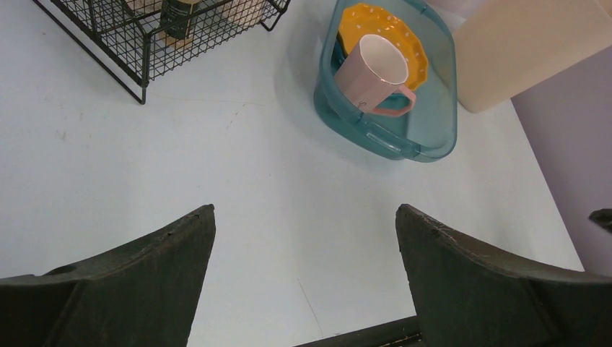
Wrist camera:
**Question:** From where this photo was taken, how far away is the point at (285, 100)? A rough figure will do.
**Answer:** 0.47m

**Question:** Relative to the camera, is the point at (320, 33) farther off than the point at (35, 160)?
**Answer:** yes

**Question:** From the point at (66, 124), how far is the point at (174, 234)? A rough figure will do.
**Answer:** 0.31m

**Question:** Nearer to camera: the point at (66, 124), or the point at (312, 14)?
**Answer:** the point at (66, 124)

**Question:** distance camera the point at (514, 25)
A rough figure will do.
**Answer:** 0.54m

**Question:** Distance of the point at (174, 234) from the lens? A rough figure will do.
**Answer:** 0.10m

